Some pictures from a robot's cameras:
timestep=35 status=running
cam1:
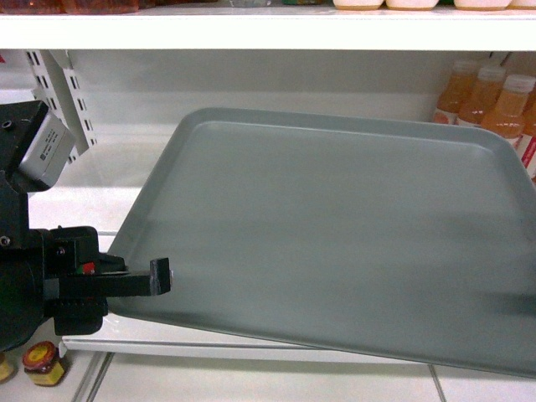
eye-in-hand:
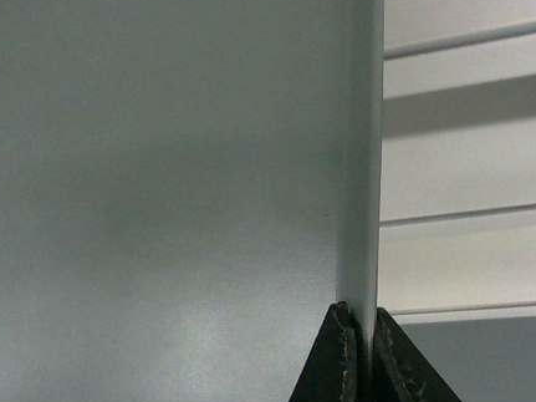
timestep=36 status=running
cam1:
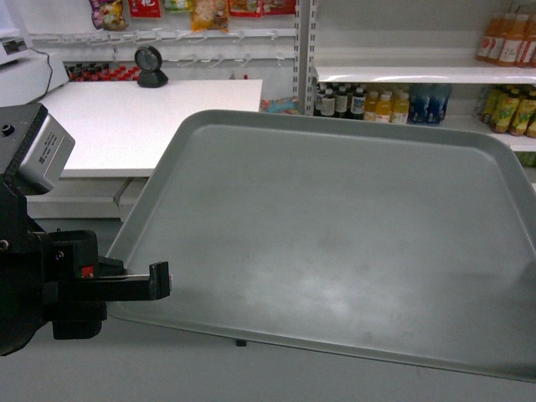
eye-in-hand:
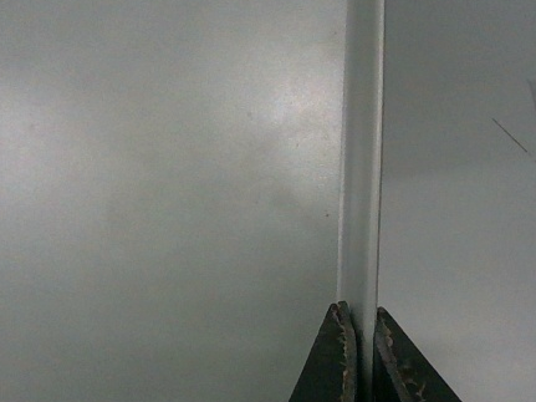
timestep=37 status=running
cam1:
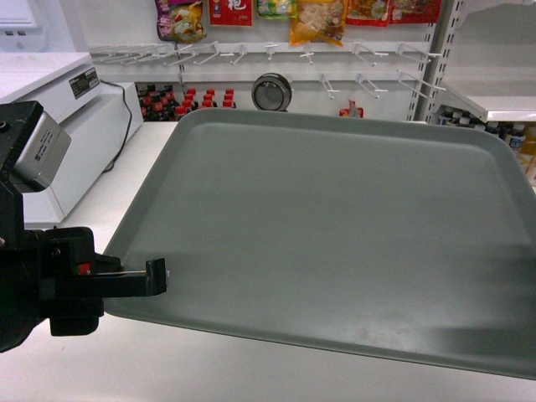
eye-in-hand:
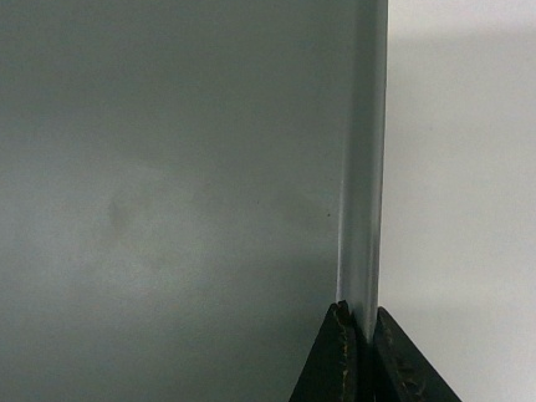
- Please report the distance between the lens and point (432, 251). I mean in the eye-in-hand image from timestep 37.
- 10 in
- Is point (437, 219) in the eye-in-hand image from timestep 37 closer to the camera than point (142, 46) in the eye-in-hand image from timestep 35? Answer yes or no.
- no
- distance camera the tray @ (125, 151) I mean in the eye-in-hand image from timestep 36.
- 5 in
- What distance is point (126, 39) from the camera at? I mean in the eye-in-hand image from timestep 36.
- 5 in
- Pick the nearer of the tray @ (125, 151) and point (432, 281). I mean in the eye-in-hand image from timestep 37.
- the tray @ (125, 151)
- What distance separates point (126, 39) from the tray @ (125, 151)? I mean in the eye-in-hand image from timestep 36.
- 1 in
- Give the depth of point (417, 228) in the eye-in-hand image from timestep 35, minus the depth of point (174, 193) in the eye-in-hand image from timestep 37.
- 18 in
